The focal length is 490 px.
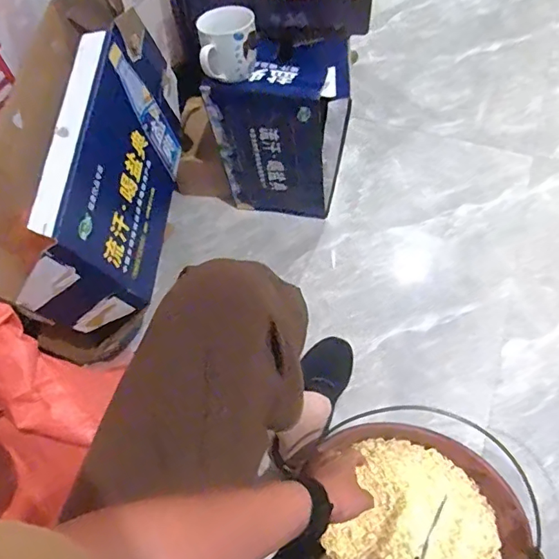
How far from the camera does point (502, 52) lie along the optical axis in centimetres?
128.7

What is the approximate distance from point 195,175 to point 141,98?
0.852 feet

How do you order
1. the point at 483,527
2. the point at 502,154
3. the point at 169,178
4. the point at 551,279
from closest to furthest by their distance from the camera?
the point at 483,527
the point at 169,178
the point at 551,279
the point at 502,154

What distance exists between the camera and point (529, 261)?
948mm

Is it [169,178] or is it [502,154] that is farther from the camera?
[502,154]

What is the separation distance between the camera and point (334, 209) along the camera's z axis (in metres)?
1.02

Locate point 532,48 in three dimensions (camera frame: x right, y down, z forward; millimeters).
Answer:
(667, -609, 1283)

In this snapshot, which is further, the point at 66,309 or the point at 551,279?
the point at 551,279

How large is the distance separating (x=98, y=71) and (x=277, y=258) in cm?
49.5

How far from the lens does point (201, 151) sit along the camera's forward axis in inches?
39.54

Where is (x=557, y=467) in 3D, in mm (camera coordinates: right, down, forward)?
(441, 298, 772)

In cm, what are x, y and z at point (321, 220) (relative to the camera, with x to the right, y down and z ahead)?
(8.6, -12.2, 100.2)

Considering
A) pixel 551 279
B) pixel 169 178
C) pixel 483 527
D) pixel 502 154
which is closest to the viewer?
pixel 483 527

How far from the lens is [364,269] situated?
95.9 centimetres

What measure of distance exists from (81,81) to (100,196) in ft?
0.50

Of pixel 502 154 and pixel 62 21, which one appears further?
pixel 502 154

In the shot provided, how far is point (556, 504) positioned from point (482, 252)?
1.490 ft

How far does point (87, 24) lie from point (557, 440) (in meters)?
0.97

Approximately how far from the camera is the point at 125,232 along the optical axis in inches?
27.88

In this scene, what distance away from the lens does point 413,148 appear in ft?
3.66

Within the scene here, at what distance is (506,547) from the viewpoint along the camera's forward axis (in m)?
0.60

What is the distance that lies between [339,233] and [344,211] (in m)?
0.06

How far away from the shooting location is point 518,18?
1.35 m
